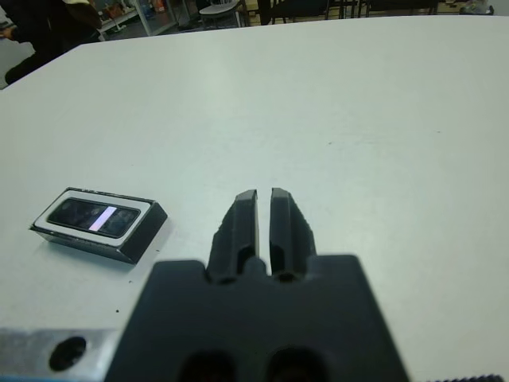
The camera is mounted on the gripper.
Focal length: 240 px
Can I get the width of the box at pixel (112, 226) (inches)? Number only. 2.1
In this picture, how far from the camera is the box at pixel (112, 226) (inches)? Number only. 7.2
